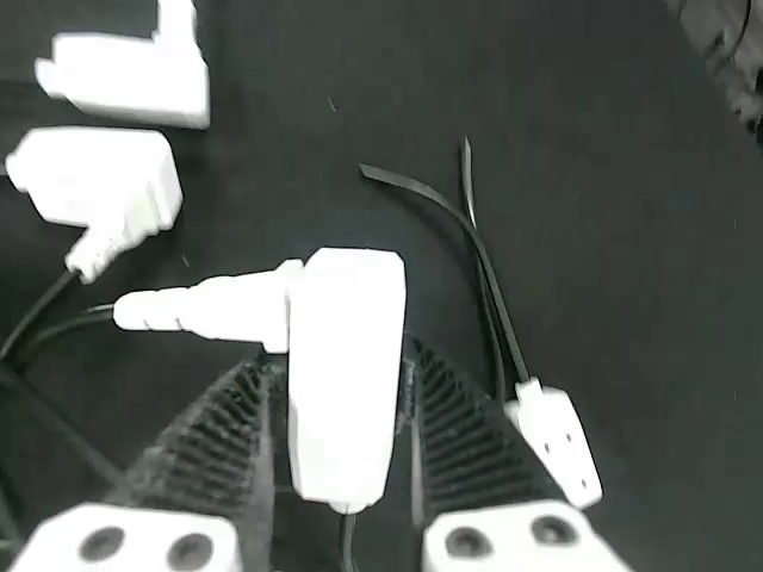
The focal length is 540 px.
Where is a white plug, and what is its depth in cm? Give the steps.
Position in the image: (107, 181)
Edges: (43, 217), (164, 138)
Span in the image = √((164 - 43)² + (217 - 138)²) = 145 px
Actual span ≈ 5.2 cm
Depth = focal length × actual span / span in the image = 540 × 5.2 / 145 = 19.4 cm
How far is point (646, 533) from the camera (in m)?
0.28
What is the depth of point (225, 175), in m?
0.23
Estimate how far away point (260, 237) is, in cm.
23.1
